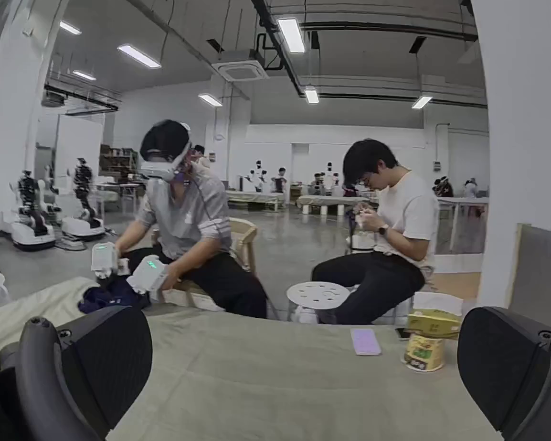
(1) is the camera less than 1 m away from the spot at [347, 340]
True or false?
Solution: true
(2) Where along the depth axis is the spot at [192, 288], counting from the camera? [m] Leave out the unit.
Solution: 1.27
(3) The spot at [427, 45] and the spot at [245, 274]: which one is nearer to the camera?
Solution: spot at [245, 274]
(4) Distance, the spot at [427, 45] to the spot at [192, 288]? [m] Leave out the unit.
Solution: 8.76
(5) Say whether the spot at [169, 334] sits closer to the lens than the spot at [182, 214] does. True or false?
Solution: true
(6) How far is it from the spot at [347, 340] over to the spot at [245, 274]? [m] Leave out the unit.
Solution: 0.57
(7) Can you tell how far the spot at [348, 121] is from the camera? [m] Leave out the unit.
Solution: 8.31
